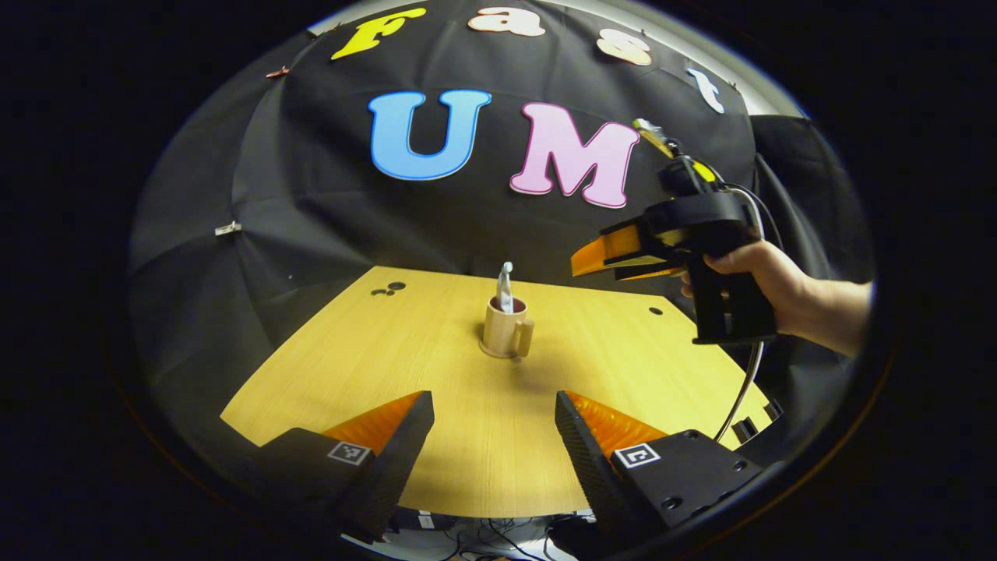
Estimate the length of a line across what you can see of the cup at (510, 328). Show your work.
Actual size ≈ 9.2 cm
Opposite edges: (484, 323), (532, 333)
Apparent size = √((532 − 484)² + (333 − 323)²) = 49 px
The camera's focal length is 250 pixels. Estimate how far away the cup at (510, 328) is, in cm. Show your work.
Depth = focal length × actual size / apparent size = 250 × 9.2 / 49 = 46.9 cm
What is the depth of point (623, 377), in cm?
43.2
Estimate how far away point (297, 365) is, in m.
0.32
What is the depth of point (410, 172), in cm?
57.9
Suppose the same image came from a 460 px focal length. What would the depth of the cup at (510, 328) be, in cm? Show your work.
Depth = focal length × actual size / apparent size = 460 × 9.2 / 49 = 86.4 cm
